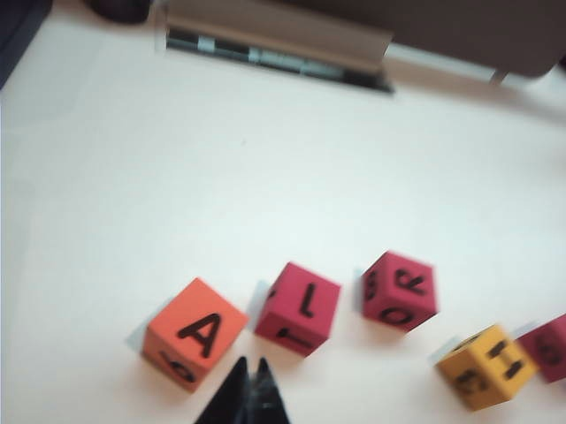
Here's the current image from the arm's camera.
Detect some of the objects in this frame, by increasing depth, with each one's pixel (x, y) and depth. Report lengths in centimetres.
- orange letter cube: [188, 336], 27.1 cm
- red letter cube: [297, 314], 30.8 cm
- orange letter cube: [487, 368], 33.7 cm
- red letter cube: [399, 291], 35.5 cm

